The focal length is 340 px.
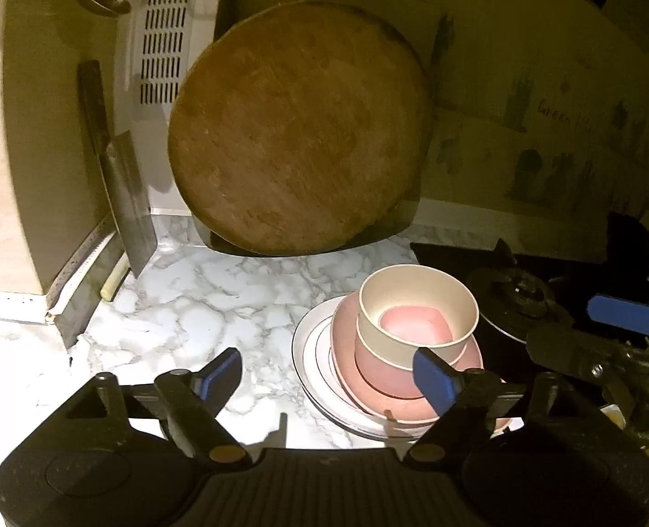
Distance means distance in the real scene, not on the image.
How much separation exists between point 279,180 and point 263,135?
6.9 centimetres

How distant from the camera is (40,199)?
257mm

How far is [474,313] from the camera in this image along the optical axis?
11.45 inches

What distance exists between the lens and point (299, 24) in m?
0.332

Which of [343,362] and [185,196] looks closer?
[343,362]

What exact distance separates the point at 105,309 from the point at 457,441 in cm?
44.7

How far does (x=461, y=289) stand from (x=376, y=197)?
0.846 feet

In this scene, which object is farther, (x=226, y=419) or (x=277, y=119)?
(x=277, y=119)

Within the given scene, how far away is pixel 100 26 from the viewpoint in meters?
0.278

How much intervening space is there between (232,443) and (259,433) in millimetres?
260

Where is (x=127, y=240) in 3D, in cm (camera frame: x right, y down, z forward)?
(-27.4, -3.3, 42.0)

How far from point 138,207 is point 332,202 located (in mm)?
295

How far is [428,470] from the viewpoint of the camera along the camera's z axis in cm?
5.6

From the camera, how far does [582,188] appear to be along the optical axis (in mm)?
709

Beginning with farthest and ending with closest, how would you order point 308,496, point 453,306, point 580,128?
point 580,128 → point 453,306 → point 308,496

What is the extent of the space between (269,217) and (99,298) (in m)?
0.270

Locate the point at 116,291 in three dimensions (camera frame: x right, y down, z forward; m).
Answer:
(-0.289, 0.037, 0.412)

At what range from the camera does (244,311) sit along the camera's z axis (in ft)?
1.406

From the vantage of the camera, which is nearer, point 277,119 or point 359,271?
point 277,119

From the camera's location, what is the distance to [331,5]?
0.327 meters

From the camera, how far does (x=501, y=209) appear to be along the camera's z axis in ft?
2.389

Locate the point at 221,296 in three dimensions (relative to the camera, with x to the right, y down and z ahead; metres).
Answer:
(-0.138, 0.043, 0.444)

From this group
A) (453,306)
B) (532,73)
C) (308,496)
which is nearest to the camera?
(308,496)
